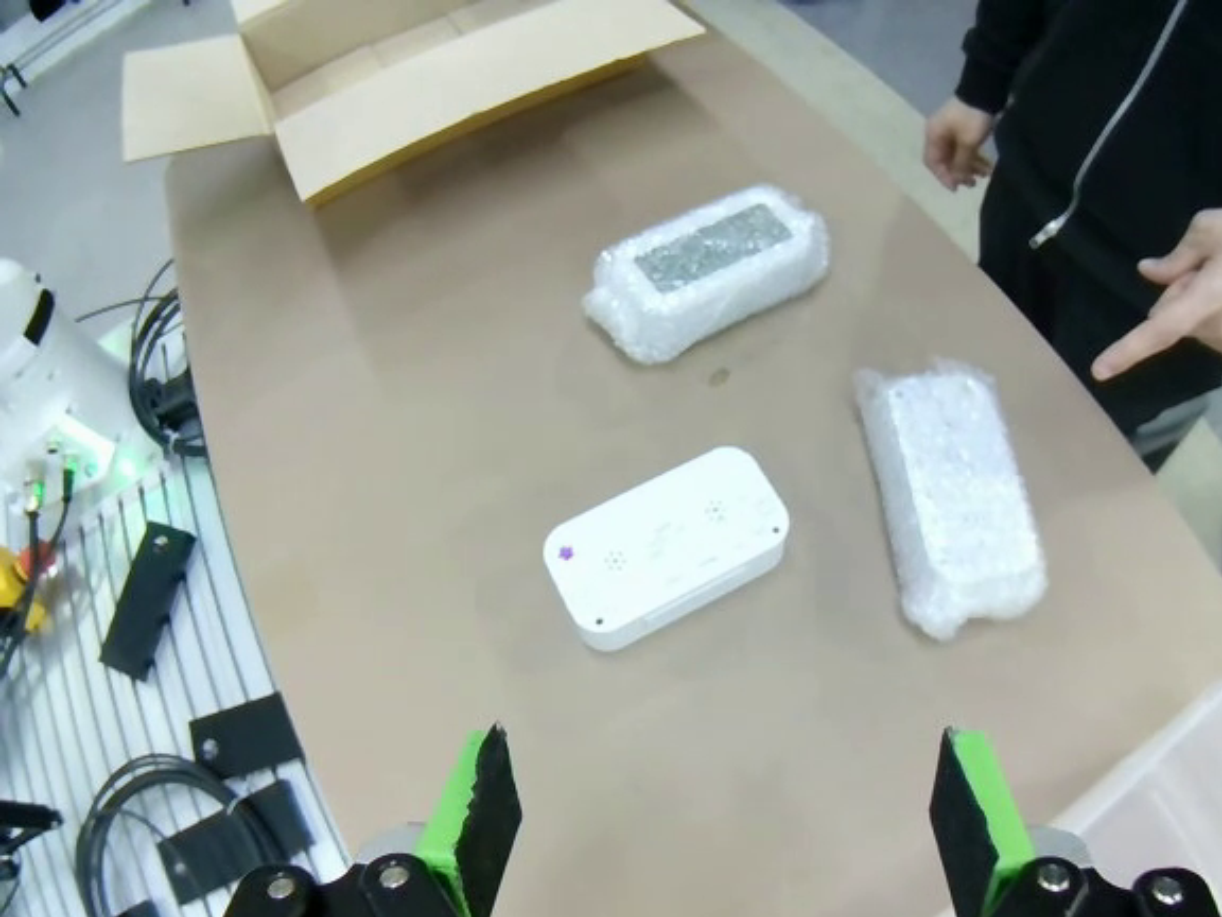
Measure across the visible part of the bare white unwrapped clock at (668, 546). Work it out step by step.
Actual span: about 13.6 cm
Edge pixels: (563, 599), (778, 492)
Span in the image = sqrt((778 - 563)^2 + (599 - 492)^2) = 240 px
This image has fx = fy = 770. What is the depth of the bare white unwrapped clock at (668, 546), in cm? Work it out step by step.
Depth = focal length * actual span / span in the image = 770 * 13.6 / 240 = 43.6 cm
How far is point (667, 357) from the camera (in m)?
0.52
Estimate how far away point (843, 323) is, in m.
0.55
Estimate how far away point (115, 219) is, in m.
1.92
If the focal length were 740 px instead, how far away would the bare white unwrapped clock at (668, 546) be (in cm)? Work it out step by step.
Depth = focal length * actual span / span in the image = 740 * 13.6 / 240 = 41.9 cm
